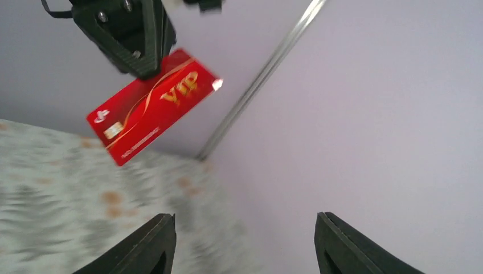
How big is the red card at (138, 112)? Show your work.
True span ~ 8.1 cm
Edges: (102, 142), (200, 64)
Apparent span = sqrt((200 - 102)**2 + (142 - 64)**2) = 125 px
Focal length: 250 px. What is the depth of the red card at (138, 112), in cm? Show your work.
Depth = focal length * true span / apparent span = 250 * 8.1 / 125 = 16.2 cm
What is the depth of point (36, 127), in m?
0.562
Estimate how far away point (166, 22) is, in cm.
19.4
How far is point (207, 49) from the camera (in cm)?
69.1
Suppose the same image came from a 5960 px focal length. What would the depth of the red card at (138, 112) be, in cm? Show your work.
Depth = focal length * true span / apparent span = 5960 * 8.1 / 125 = 386.2 cm
